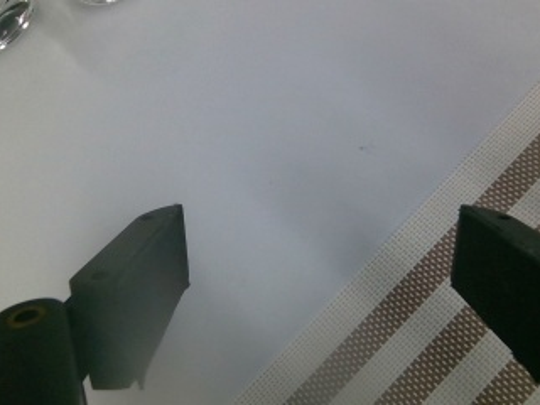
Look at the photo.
Could you estimate how far the striped placemat seen at [437, 336] is from the camera? Say it as you would aloud.
Fourteen centimetres.
Could you estimate how far point [83, 152] is from the camera? Say it as you would aloud.
Nineteen centimetres.
Could you estimate how far the white tabletop seen at [269, 127] is from the camera? Say it as you would aloud.
Eighteen centimetres.
Could you estimate how far point [134, 66] is from the camera? Say it as you would aloud.
Twenty centimetres.
Could you estimate how far point [318, 98] is from the camera? Say it as you would aloud.
Seventeen centimetres.
